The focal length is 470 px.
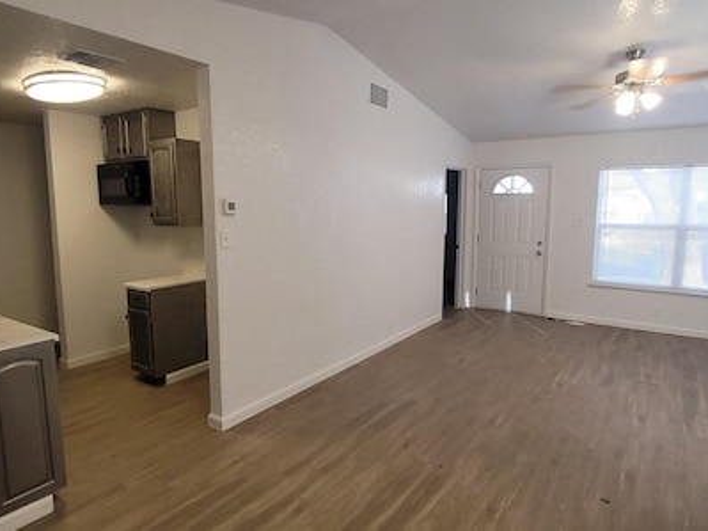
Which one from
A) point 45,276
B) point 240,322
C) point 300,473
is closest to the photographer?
point 300,473

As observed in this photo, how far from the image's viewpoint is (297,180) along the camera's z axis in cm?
340

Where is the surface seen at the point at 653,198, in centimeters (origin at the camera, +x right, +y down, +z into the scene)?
(346, -78, 564)

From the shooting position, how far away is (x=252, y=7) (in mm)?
2944

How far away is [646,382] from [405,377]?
6.49ft

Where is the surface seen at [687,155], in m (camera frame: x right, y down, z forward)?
(3.63, -1.20, 5.33)

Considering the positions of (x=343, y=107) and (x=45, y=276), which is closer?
(x=343, y=107)

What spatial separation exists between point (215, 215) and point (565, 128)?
4558mm

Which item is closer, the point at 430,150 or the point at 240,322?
the point at 240,322

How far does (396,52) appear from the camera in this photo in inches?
156

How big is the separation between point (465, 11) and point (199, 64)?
1.82 metres

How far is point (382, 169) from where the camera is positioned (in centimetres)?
446

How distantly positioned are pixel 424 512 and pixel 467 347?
110 inches

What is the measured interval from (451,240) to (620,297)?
2274 mm

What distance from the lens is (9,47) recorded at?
235 centimetres

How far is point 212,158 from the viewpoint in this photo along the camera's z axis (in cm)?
278

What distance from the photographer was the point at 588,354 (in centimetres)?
474

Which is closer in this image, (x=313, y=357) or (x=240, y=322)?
(x=240, y=322)

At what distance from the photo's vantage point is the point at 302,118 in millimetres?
3390

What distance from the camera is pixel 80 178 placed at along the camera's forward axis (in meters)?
4.10

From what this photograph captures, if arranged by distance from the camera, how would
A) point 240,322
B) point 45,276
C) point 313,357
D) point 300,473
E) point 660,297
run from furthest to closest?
point 660,297, point 45,276, point 313,357, point 240,322, point 300,473

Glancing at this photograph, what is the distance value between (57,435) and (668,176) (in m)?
6.29

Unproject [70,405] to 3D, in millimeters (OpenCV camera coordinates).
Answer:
(-2095, 1031, 3320)
